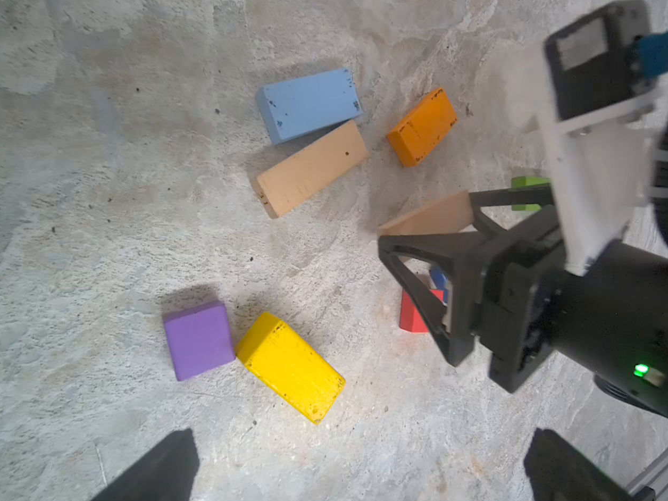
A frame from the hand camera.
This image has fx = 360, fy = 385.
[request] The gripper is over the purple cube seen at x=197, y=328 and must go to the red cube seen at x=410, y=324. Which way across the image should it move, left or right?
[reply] right
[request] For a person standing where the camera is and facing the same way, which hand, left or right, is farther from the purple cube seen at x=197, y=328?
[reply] right
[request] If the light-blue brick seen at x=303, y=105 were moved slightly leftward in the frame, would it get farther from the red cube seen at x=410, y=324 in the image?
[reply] yes
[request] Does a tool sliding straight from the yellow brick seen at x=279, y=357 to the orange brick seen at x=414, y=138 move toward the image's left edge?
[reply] no
